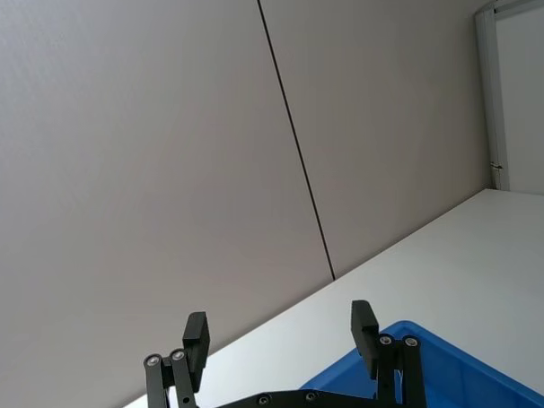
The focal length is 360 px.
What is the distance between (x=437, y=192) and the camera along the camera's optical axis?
2.320 ft

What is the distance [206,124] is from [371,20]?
325mm

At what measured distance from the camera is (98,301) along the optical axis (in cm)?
44.3

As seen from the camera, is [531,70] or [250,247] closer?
[250,247]

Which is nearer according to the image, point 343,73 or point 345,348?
point 345,348

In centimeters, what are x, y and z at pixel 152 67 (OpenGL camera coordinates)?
(-14.8, 16.9, -43.1)

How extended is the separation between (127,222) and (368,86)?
431 millimetres

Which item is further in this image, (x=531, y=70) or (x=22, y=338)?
(x=531, y=70)

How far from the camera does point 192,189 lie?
0.48 metres

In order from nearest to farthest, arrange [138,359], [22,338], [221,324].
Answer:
[22,338]
[138,359]
[221,324]

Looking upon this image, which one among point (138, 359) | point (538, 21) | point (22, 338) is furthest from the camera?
point (538, 21)

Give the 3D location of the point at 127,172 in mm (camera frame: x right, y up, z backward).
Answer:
(-181, 39, -437)

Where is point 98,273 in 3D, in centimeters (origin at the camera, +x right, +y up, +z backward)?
(-21.7, -8.7, -43.8)

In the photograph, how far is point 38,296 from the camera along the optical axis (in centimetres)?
41.0

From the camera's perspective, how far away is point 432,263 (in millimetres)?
582

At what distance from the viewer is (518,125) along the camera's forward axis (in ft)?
2.15

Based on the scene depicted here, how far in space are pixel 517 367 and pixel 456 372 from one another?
10.2 centimetres

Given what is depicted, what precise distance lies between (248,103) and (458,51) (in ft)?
1.47

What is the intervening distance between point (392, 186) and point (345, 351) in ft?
1.05

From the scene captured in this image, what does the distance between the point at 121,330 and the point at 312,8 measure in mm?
527

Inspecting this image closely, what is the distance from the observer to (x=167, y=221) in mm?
470

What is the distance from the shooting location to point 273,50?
50.3cm

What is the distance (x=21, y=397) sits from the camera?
41.5 cm
